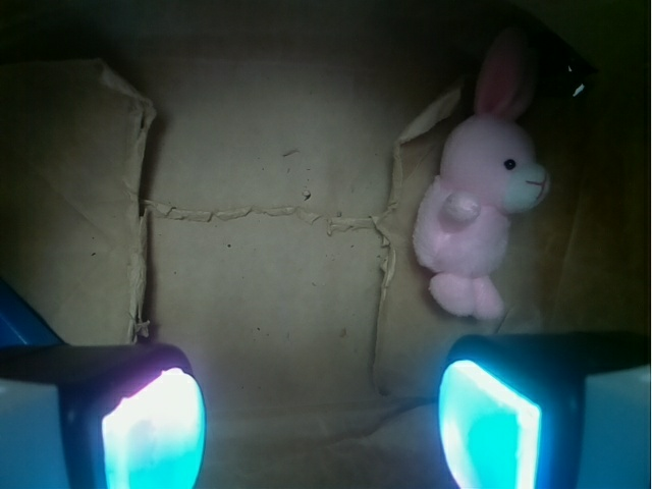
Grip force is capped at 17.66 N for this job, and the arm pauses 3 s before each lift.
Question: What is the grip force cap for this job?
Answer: 17.66 N

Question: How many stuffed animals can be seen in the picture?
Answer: There is one stuffed animal.

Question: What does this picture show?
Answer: A pink plush bunny lies on its side on torn brown cardboard, with two glowing gripper fingers at the bottom of the view.

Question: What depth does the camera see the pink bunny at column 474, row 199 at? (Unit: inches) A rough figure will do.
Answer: About 4 inches.

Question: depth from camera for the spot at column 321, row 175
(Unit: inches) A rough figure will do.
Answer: About 6 inches.

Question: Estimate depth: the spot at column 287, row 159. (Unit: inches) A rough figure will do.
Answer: About 6 inches.

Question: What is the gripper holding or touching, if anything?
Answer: Nothing; it is empty.

